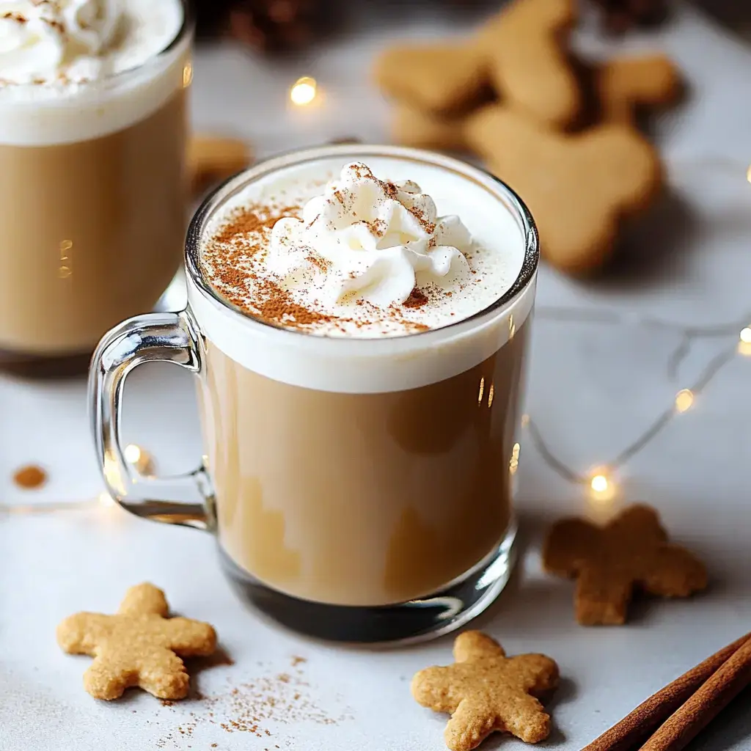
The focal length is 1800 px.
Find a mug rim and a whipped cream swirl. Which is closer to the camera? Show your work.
Mug rim: pixel (361, 152), depth ≈ 46.6 cm
Whipped cream swirl: pixel (369, 240), depth ≈ 42.4 cm
Comparison: 42.4 < 46.6
Closer to the camera: whipped cream swirl
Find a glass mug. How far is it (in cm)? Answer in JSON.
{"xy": [342, 441], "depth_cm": 42.2}
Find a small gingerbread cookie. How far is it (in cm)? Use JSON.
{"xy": [570, 180], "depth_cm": 59.7}
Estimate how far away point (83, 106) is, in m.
0.499
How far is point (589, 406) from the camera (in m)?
0.537
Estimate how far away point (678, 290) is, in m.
0.583
